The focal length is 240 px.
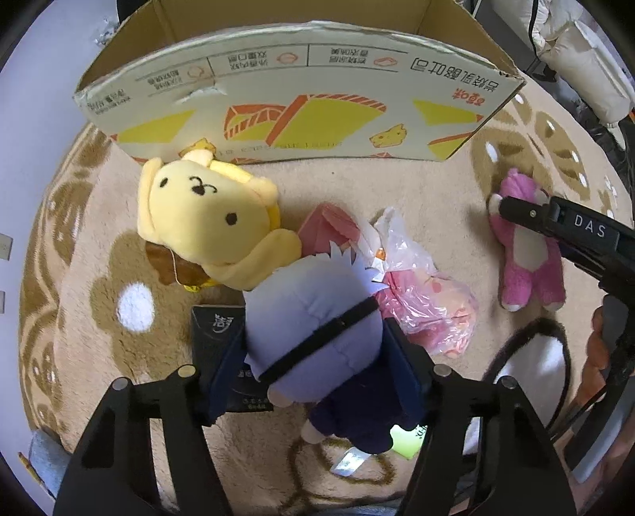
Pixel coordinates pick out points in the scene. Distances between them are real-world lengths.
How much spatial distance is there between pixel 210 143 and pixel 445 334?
18.5 cm

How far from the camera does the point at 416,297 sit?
0.419ft

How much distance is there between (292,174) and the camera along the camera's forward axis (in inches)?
6.64

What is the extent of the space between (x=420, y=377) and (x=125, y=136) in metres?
0.187

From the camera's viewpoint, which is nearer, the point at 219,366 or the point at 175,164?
the point at 219,366

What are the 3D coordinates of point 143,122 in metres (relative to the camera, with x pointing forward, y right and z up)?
(0.094, -0.093, 0.074)

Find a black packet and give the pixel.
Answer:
(214,337)

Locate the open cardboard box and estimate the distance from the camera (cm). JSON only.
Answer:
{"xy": [301, 106], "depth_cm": 11.1}

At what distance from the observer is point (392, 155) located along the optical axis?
168 mm

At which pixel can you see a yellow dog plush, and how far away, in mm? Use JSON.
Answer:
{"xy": [206, 222], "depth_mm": 116}

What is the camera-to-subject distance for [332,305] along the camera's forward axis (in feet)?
0.313

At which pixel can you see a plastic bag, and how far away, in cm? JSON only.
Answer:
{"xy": [429, 301], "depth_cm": 12.7}

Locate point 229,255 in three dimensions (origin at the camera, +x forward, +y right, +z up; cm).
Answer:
(12.3, -4.4, 0.2)

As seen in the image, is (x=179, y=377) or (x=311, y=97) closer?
(x=179, y=377)

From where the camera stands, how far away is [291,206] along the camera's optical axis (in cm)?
16.4

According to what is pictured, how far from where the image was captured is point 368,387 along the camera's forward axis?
0.296ft

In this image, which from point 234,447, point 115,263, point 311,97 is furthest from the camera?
point 115,263

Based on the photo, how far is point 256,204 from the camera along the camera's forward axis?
0.421 ft

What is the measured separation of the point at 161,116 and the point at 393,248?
0.151 m

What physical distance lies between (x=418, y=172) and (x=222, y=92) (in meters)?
0.149

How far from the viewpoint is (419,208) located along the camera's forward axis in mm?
166

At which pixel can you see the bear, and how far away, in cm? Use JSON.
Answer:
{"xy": [523, 254], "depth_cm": 13.8}
